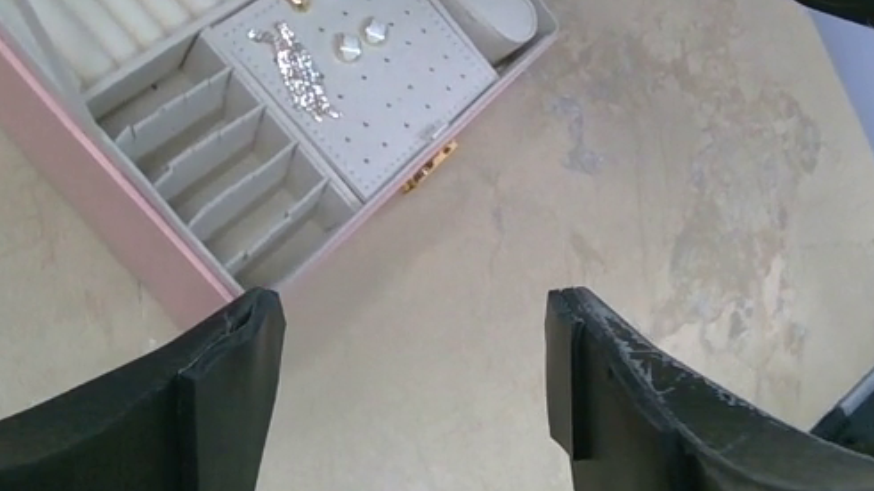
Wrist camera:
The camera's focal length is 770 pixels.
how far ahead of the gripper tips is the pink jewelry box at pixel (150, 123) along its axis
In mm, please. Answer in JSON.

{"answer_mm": 125}

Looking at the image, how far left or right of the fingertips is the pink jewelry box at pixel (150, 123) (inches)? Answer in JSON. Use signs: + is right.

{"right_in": -4.3}

